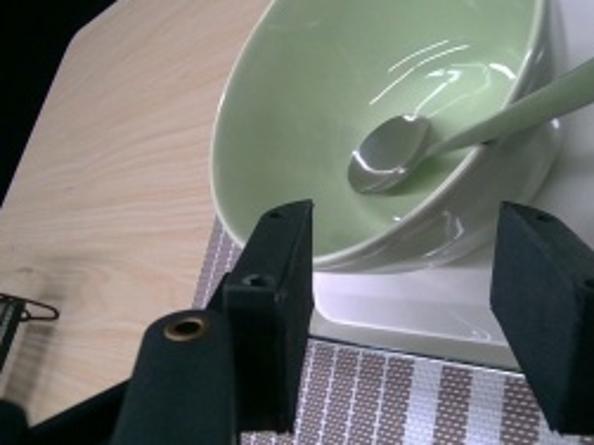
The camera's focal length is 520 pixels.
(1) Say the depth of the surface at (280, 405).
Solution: 3.1 inches.
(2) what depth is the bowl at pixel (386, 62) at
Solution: 7.8 inches.
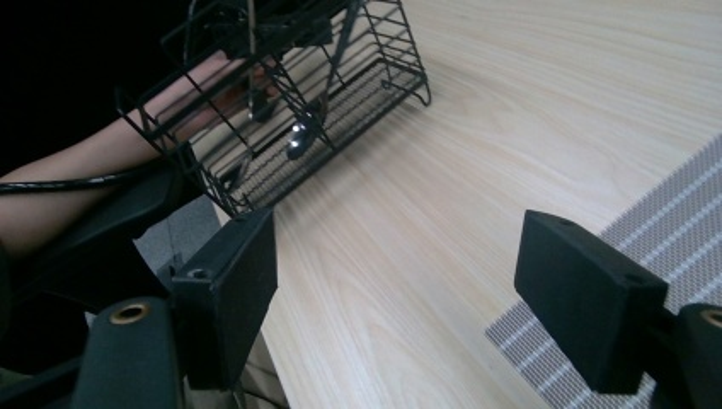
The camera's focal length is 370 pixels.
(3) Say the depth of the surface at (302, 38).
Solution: 14.4 inches.
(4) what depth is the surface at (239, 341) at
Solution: 3.0 inches.
